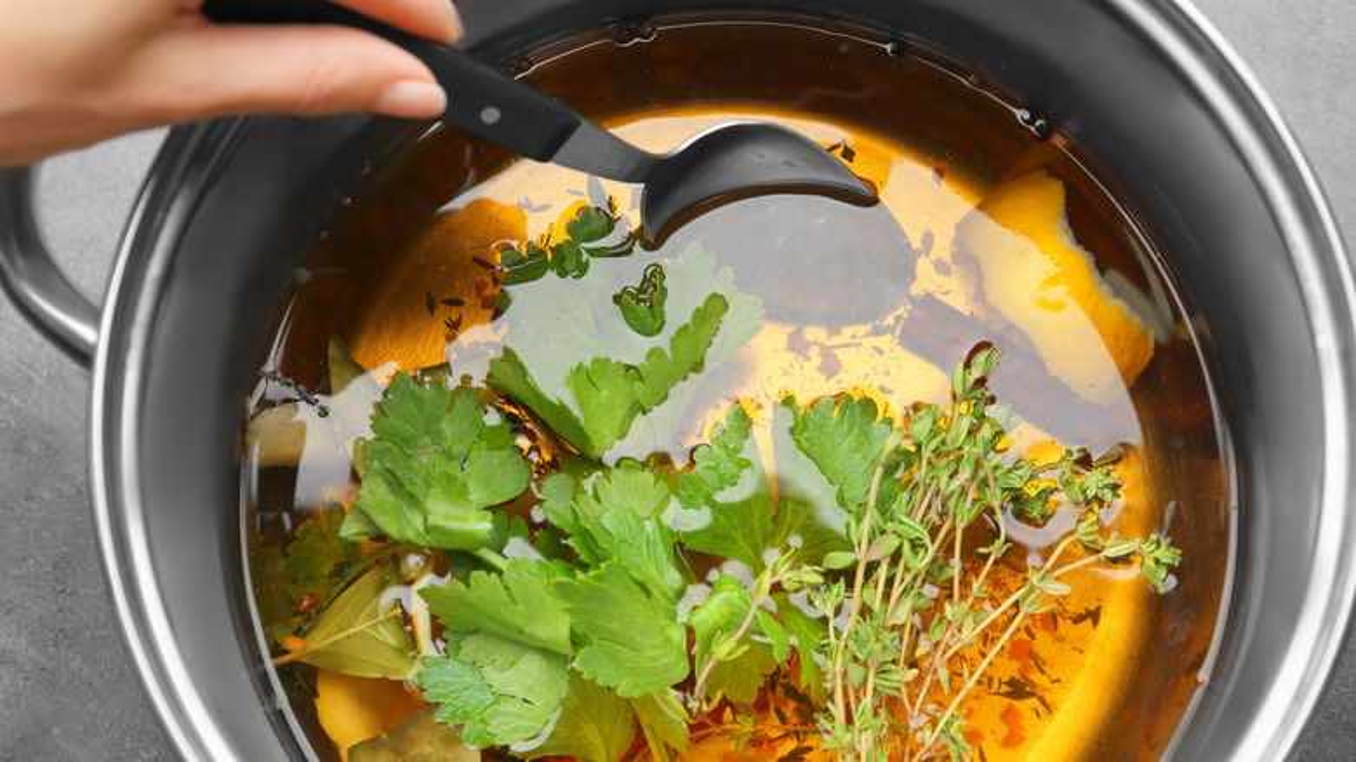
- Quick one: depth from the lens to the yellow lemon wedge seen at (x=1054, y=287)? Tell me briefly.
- It's roughly 0.265 m from the lens.
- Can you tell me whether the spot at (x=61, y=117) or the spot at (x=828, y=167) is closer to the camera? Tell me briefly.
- Looks like the spot at (x=61, y=117).
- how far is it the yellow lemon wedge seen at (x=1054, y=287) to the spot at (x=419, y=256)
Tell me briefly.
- Somewhere around 0.141 m.
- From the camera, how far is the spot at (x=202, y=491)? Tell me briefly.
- Its depth is about 0.244 m.
